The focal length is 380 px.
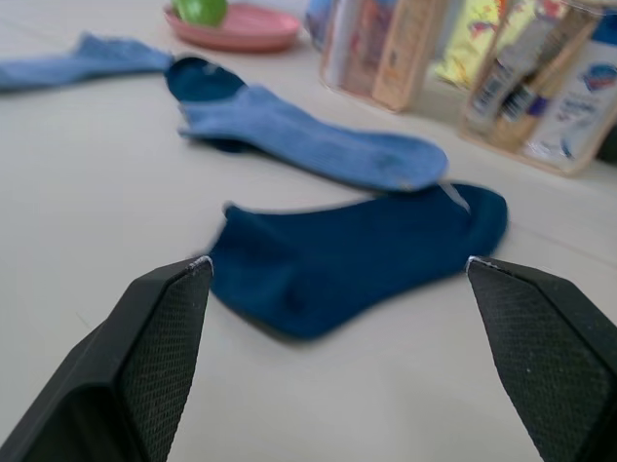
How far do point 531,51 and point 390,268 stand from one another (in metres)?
0.247

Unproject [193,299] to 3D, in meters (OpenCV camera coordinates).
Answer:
(-0.027, 0.016, 0.088)

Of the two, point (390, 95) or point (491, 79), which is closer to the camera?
point (491, 79)

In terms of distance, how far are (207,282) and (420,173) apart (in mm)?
214

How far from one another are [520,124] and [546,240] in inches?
5.53

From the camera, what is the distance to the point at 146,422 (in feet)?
0.208

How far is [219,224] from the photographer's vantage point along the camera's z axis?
0.719 ft

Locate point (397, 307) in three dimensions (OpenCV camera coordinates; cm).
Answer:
(4.4, 3.9, 19.0)

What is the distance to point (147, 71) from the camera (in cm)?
39.7

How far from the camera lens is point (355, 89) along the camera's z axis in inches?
16.91

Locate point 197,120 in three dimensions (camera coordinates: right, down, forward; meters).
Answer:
(-0.091, -0.089, 0.309)

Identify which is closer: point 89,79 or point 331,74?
point 89,79

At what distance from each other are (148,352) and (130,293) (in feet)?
0.043

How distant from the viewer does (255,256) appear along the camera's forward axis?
0.196 metres

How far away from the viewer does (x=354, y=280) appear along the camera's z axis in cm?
19.7

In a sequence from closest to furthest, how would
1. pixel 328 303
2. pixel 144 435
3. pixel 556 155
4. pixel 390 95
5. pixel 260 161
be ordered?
pixel 144 435
pixel 328 303
pixel 260 161
pixel 556 155
pixel 390 95

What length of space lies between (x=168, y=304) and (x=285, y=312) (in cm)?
10.5

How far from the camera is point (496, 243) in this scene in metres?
0.241

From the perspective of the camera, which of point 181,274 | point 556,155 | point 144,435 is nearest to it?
point 144,435

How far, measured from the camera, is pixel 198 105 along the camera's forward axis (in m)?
0.330

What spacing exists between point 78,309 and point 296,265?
10.0 centimetres

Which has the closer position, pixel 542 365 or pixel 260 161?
pixel 542 365

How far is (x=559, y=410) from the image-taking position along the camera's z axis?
67 millimetres
